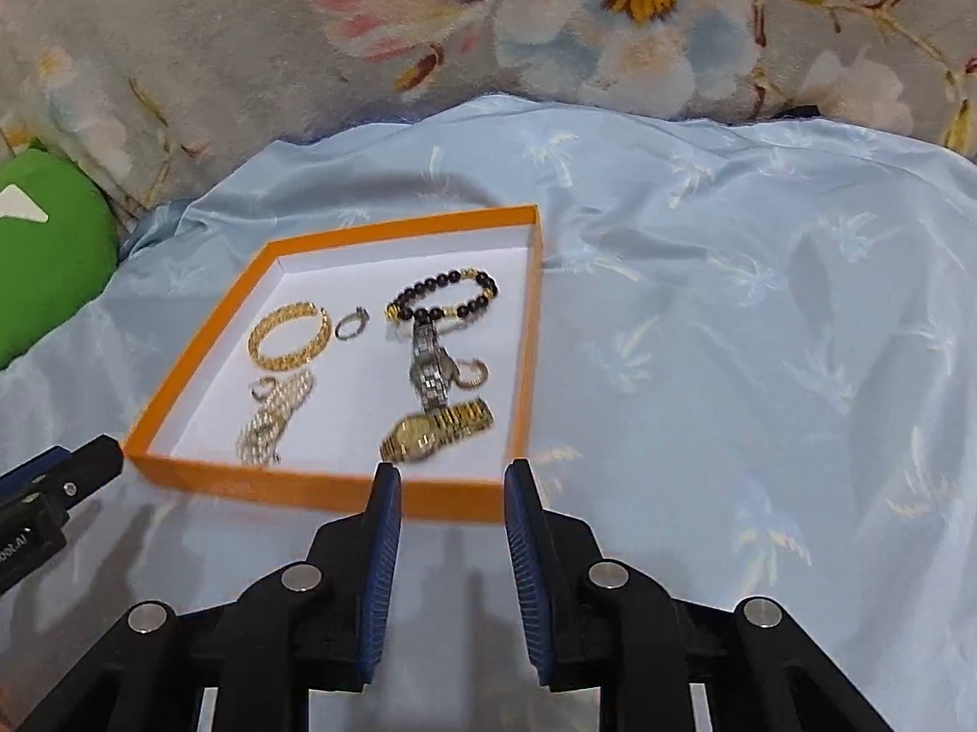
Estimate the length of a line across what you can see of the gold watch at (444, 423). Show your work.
Real size ≈ 5.3 cm
Edge pixels: (381, 454), (486, 404)
Apparent size = √((486 - 381)² + (454 - 404)²) = 116 px
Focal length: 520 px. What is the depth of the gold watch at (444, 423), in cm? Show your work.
Depth = focal length × real size / apparent size = 520 × 5.3 / 116 = 23.8 cm
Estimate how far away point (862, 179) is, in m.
0.270
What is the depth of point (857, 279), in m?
0.223
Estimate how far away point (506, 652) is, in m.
0.154
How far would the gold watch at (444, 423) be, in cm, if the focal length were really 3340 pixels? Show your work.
Depth = focal length × real size / apparent size = 3340 × 5.3 / 116 = 152.6 cm
